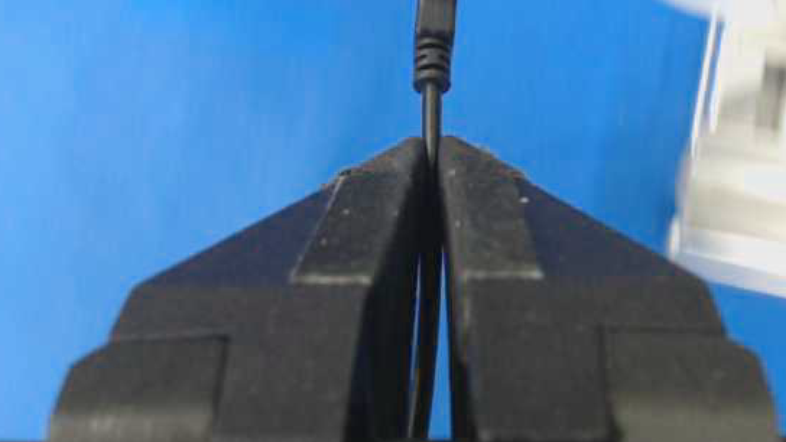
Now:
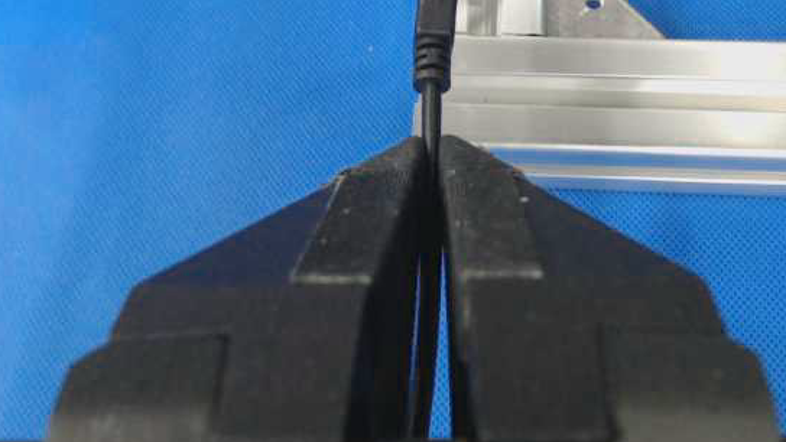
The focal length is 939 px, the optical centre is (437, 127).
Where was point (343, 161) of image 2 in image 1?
hidden
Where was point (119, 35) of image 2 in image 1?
[360, 56]
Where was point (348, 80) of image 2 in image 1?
[594, 147]
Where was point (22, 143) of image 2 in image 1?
[252, 154]
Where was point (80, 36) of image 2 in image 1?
[321, 50]
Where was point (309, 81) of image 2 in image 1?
[553, 141]
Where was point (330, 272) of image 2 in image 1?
on the gripper
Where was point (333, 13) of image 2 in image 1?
[585, 71]
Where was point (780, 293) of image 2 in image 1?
out of view
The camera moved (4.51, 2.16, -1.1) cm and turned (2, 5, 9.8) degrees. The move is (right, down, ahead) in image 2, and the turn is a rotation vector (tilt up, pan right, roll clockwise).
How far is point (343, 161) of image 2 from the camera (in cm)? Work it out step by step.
In image 1: hidden, so can't triangulate
Depth by eye: about 24.8 cm
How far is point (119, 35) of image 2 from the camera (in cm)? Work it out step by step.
In image 1: (360, 56)
Lens distortion: small
Without the rotation = (360, 56) rotated by (-2, -5, -9.8) degrees = (269, 109)
Shift in x = 269 - 119 = 150 px
Pixels from centre = 269 - 437 = -168 px
Depth = (focal length * move right - pixels from centre * move ahead) / shift = (939 * 4.51 - (-168) * (-1.1)) / 150 = (4234.89 - 184.8) / 150 = 4050.09 / 150 = 27.0 cm
